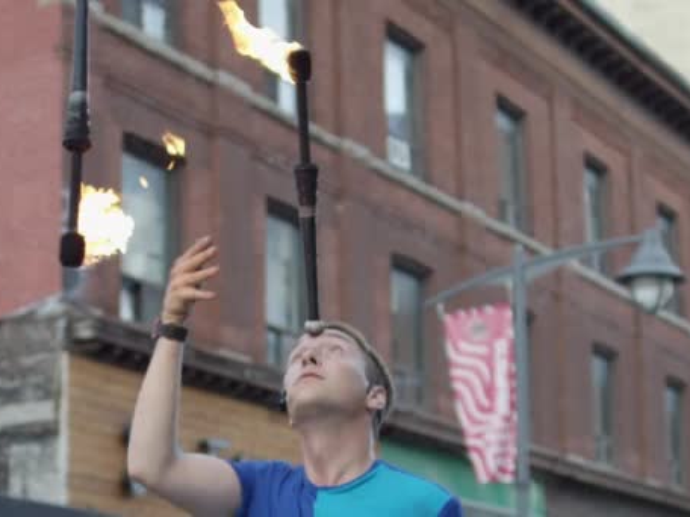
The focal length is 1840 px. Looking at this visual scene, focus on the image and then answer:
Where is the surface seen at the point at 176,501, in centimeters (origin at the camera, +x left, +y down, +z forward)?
(44, 63, 478)

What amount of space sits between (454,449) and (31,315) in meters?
9.81

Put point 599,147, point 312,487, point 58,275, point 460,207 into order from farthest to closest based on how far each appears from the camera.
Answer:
1. point 599,147
2. point 460,207
3. point 58,275
4. point 312,487

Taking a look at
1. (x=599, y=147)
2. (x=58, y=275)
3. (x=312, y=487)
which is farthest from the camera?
(x=599, y=147)

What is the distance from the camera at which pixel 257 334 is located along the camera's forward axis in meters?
24.0

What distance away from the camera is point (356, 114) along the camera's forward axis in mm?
26865

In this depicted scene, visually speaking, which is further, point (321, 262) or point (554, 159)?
point (554, 159)

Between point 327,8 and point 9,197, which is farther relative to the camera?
point 327,8

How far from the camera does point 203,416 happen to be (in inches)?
887

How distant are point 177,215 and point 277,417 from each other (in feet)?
10.5

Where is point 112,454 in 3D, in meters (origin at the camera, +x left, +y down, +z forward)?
(2.66, 2.24, 20.96)

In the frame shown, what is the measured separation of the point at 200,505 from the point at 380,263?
22.3 metres

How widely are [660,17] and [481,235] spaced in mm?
25161

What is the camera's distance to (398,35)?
28.8m

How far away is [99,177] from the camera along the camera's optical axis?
20662 mm

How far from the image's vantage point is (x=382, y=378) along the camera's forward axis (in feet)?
16.6

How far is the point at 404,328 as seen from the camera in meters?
28.1

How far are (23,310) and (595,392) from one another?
53.7 ft

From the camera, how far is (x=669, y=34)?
53780 millimetres

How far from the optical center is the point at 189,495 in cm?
473

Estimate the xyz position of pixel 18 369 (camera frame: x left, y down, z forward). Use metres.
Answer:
(3.69, 1.26, 20.69)

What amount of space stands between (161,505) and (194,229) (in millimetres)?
3498

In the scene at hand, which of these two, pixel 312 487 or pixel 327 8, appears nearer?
pixel 312 487
